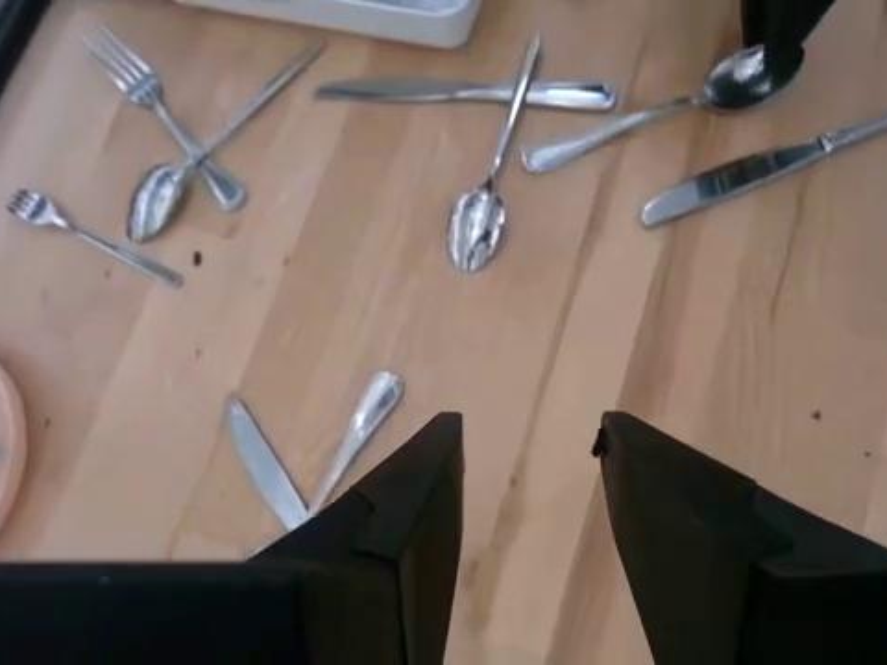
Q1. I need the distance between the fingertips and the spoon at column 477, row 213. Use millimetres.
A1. The spoon at column 477, row 213 is 294 mm away.

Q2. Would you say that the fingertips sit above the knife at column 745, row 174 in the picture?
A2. No.

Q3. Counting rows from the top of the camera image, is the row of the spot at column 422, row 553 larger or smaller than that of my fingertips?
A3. The row number is larger for the spot at column 422, row 553.

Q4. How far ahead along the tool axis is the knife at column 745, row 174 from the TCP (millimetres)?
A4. Estimated 285 mm.

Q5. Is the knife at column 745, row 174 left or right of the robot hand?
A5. Right.

